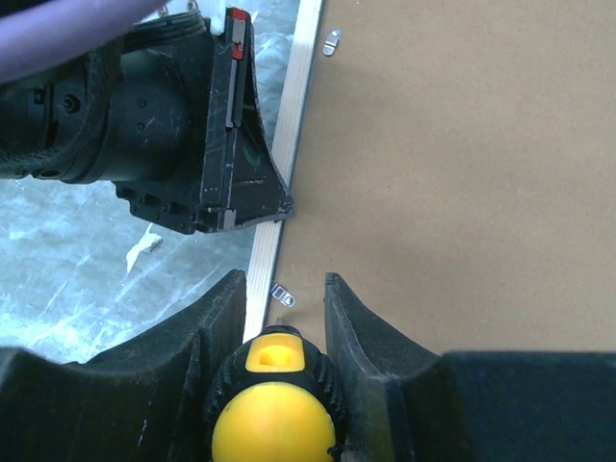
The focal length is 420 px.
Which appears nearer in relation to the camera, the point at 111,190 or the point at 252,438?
the point at 252,438

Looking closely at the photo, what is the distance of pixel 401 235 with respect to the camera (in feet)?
0.913

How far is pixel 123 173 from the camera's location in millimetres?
166

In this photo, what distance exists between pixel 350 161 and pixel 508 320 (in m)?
0.147

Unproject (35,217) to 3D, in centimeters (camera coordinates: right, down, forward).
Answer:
(-19.1, -1.0, 28.7)

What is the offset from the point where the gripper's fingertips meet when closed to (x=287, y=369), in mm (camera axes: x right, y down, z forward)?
(4, 12, -60)

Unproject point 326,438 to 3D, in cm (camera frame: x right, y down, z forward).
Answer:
(0.4, 3.9, 7.9)

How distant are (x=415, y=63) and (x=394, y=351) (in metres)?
0.265

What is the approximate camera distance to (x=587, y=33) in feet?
0.982

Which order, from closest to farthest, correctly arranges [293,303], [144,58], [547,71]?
[144,58]
[293,303]
[547,71]

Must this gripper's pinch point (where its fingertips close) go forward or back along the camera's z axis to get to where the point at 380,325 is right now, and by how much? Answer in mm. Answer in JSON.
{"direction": "back", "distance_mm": 54}

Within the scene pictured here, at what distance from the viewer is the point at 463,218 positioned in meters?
0.280

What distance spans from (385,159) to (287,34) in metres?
0.120

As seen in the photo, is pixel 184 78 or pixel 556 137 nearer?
pixel 184 78

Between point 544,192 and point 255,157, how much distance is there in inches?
7.74

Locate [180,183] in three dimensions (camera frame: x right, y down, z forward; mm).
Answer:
(-56, -21, 184)

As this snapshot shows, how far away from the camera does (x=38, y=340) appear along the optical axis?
0.906 feet

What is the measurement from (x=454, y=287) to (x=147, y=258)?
0.679 feet

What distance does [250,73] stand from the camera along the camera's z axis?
0.636ft

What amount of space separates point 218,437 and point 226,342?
26mm

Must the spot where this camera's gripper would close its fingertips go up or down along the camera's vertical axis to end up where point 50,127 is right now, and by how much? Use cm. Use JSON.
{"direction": "up", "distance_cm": 5.1}

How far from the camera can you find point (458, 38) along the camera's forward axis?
29.7 centimetres

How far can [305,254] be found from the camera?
27.7 cm

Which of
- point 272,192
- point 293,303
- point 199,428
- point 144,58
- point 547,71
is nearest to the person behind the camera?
point 199,428

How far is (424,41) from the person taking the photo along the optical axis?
29.7 cm

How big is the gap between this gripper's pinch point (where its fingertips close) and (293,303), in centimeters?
12.7

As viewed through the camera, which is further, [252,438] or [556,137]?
[556,137]
